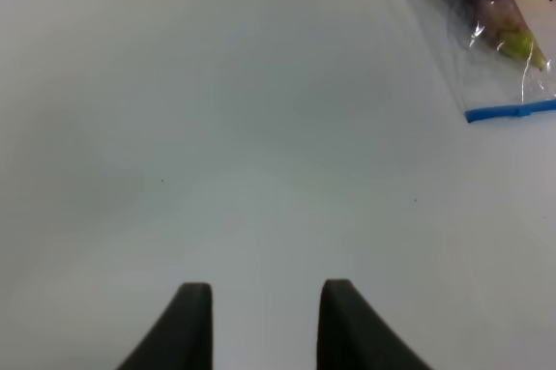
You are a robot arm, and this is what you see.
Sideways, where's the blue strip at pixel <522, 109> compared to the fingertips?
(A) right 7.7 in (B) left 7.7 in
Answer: (A)
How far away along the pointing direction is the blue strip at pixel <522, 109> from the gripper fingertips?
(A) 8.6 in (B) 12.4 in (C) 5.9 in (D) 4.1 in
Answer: (B)
